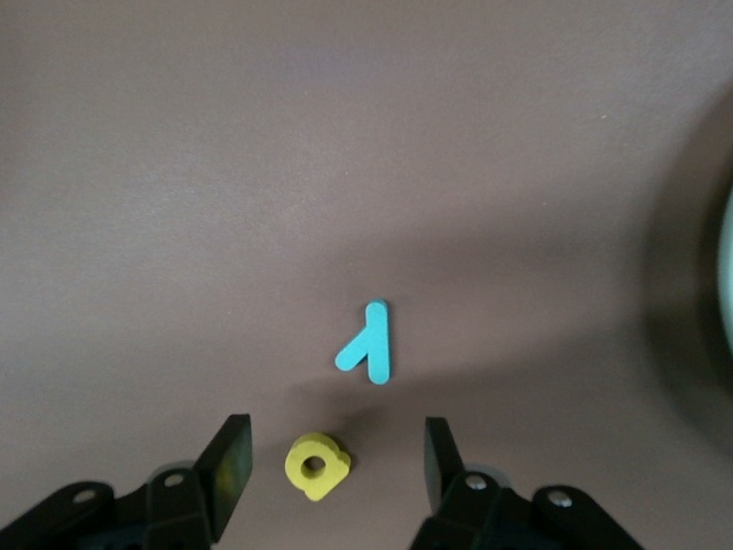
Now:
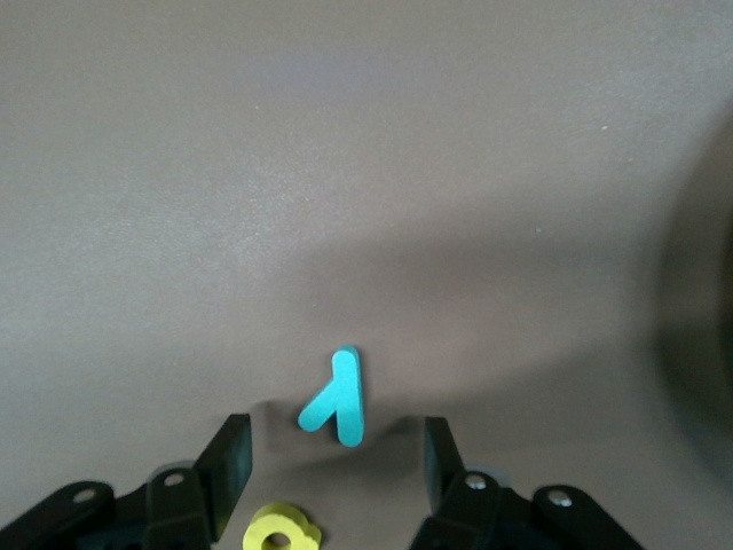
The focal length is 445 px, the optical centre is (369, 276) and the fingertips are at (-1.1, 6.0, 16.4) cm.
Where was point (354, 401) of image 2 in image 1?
[383, 346]
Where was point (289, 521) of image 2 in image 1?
[324, 447]
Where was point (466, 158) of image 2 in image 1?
[484, 141]
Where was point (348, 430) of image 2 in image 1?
[377, 370]
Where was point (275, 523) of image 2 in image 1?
[313, 448]
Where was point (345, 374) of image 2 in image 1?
[376, 322]
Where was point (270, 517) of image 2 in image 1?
[309, 443]
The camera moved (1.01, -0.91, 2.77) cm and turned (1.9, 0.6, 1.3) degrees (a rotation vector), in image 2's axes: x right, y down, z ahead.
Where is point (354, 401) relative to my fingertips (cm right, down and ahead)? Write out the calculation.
Same point in image 1: (383, 346)
Lens distortion: small
Corrected for the turn = (383, 346) rotated by (-1.9, -0.6, -1.3) degrees = (380, 361)
Disparity in y = 361 - 401 = -40 px
Pixels from centre = 361 - 276 = 85 px
Depth = (focal length * move down - pixels from centre * move ahead) / disparity = (445 * (-0.91) - 85 * 2.77) / (-40) = (-404.95 - 235.45) / (-40) = -640.4 / (-40) = 16.0 cm
Right of the camera = (x - centre x) * depth / focal length = (354 - 369) * 16.0 / 445 = -0.5 cm
Down from the camera = (y - centre y) * depth / focal length = (401 - 276) * 16.0 / 445 = 4.5 cm
Offset = (right, down, depth) - fingertips = (-0.5, 4.5, 16.0) - (-1.1, 6.0, 16.4) = (0.6, -1.5, -0.4) cm
Between the fingers? maybe
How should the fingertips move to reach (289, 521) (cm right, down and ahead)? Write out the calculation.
Same point in image 1: (324, 447)
Lens distortion: small
Corrected for the turn = (324, 447) rotated by (-1.9, -0.6, -1.3) degrees = (323, 465)
Disparity in y = 465 - 521 = -56 px
Pixels from centre = 465 - 276 = 189 px
Depth = (focal length * move down - pixels from centre * move ahead) / disparity = (445 * (-0.91) - 189 * 2.77) / (-56) = (-404.95 - 523.53) / (-56) = -928.48 / (-56) = 16.6 cm
Right of the camera = (x - centre x) * depth / focal length = (289 - 369) * 16.6 / 445 = -3.0 cm
Down from the camera = (y - centre y) * depth / focal length = (521 - 276) * 16.6 / 445 = 9.1 cm
Offset = (right, down, depth) - fingertips = (-3.0, 9.1, 16.6) - (-1.1, 6.0, 16.4) = (-1.9, 3.1, 0.2) cm
Between the fingers? no
